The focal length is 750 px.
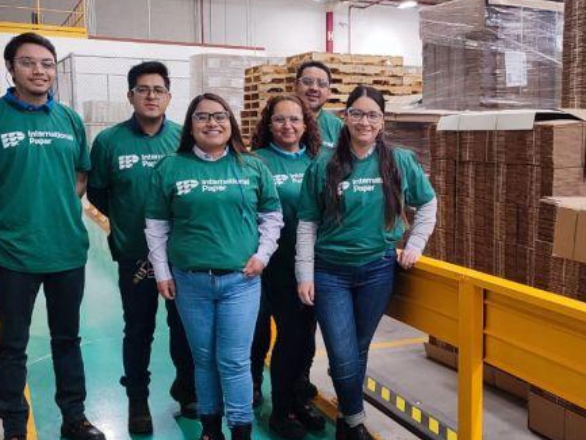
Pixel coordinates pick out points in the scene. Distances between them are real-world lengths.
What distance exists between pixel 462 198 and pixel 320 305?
1.92m

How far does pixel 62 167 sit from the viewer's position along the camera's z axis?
3.88m

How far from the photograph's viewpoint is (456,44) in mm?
6578

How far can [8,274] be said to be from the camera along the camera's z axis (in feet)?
12.6

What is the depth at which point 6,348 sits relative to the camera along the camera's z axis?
3.94 m

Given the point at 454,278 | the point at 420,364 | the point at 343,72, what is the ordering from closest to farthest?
1. the point at 454,278
2. the point at 420,364
3. the point at 343,72

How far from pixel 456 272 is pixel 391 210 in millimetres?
439

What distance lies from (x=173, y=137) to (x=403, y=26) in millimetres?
25916

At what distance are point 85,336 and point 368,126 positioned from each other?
13.1 feet

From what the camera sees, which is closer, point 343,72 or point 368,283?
point 368,283

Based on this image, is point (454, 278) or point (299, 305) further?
point (299, 305)

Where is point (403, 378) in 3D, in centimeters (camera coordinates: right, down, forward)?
(80, 114, 525)

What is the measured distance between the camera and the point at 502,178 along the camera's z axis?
4.61 m

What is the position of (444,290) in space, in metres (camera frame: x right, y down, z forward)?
(0.72, 0.33, 3.46)

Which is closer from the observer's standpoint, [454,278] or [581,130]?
[454,278]

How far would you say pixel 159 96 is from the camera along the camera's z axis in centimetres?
407

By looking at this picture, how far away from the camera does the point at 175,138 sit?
421 centimetres

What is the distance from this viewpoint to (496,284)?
3.00 metres

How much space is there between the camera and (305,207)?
3565 millimetres

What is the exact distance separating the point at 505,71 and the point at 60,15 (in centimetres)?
2255

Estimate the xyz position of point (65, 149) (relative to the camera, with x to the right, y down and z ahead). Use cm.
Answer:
(-111, -35, 390)

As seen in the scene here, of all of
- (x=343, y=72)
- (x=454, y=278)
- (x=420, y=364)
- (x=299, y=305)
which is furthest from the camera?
(x=343, y=72)

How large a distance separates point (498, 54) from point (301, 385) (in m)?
3.40
